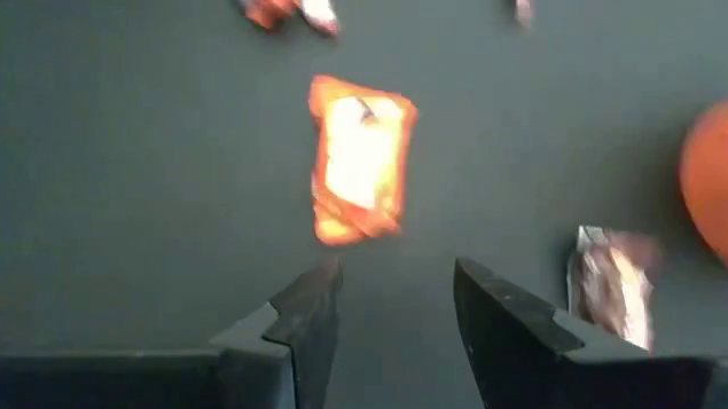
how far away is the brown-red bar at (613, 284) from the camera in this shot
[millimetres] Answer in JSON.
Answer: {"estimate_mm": 178}
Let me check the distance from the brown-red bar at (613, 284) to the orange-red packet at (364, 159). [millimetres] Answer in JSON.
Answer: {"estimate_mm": 136}
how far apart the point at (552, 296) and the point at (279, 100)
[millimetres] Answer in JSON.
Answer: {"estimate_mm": 181}
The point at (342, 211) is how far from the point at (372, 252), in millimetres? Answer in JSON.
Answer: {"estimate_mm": 29}
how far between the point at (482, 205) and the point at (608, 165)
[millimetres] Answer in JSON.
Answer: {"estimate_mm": 78}
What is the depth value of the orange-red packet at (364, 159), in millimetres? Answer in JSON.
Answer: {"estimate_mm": 180}
